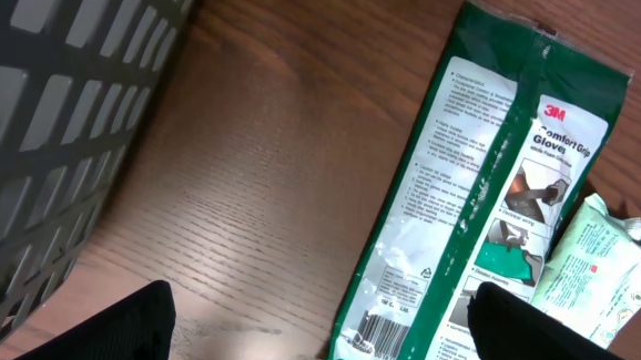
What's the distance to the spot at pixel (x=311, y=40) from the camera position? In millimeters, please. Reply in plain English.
The z-distance from the camera to the spot at pixel (x=311, y=40) is 251 mm.
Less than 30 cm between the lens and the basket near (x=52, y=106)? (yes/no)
yes
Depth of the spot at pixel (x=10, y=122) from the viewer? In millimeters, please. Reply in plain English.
The spot at pixel (x=10, y=122) is at a depth of 97 mm.
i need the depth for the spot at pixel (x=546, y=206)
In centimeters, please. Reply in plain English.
Measured from the camera, the spot at pixel (x=546, y=206) is 26.0 cm away.
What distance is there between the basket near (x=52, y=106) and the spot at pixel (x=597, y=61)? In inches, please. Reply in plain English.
The segment joining the basket near (x=52, y=106) and the spot at pixel (x=597, y=61) has a length of 13.1 in.
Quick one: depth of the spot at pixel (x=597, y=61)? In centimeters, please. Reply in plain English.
In camera coordinates, the spot at pixel (x=597, y=61) has a depth of 26.3 cm.
